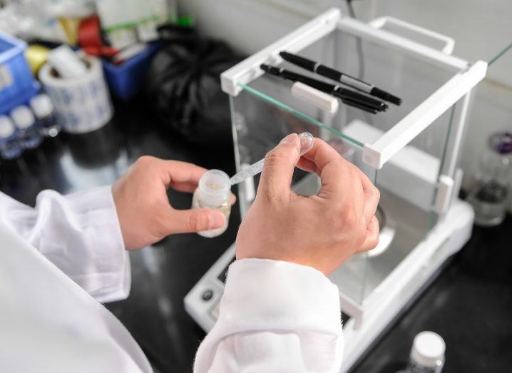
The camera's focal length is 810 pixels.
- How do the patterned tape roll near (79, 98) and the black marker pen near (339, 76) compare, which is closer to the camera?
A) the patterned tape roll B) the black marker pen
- B)
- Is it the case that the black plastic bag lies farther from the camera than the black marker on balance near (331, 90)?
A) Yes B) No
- A)
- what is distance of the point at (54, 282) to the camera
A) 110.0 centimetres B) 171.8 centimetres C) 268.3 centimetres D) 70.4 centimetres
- D)
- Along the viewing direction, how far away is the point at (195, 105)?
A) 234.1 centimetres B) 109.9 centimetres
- B)
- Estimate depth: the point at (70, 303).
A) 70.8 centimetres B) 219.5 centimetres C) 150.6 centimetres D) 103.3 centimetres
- A)
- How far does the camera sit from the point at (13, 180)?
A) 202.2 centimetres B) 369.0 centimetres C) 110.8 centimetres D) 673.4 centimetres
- C)
